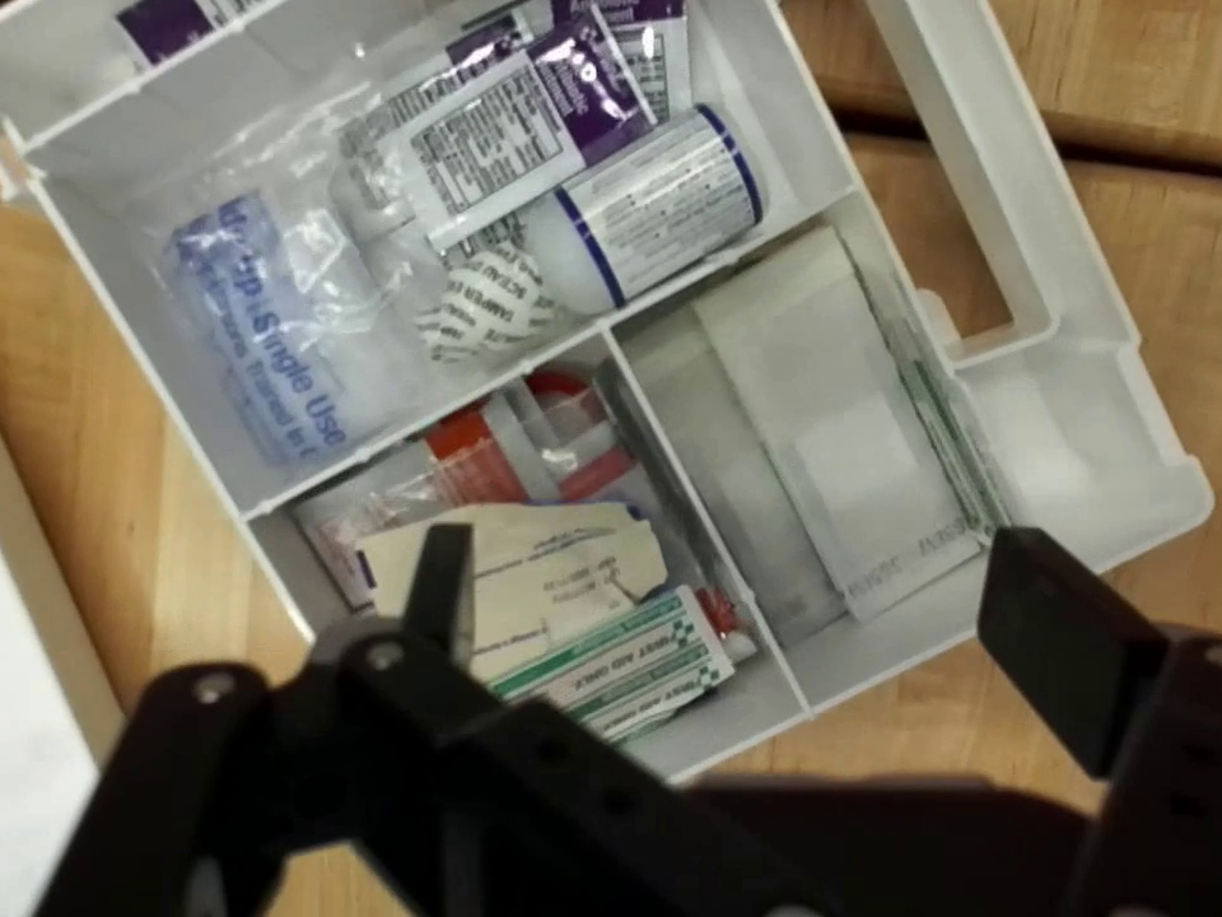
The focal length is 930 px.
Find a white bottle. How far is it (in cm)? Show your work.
Location: (661, 210)
Opposite edges: (541, 277), (741, 155)
Apparent size = √((741 − 541)² + (277 − 155)²) = 234 px
True size ≈ 5.3 cm
Distance = focal length × true size / apparent size = 930 × 5.3 / 234 = 21.1 cm
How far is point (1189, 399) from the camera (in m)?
0.255
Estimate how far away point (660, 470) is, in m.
0.235
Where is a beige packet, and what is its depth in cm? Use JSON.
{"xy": [559, 562], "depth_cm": 22.4}
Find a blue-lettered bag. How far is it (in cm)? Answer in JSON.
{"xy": [274, 339], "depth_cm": 23.3}
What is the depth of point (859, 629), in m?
0.245
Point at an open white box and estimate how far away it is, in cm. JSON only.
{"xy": [1044, 445], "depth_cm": 24.6}
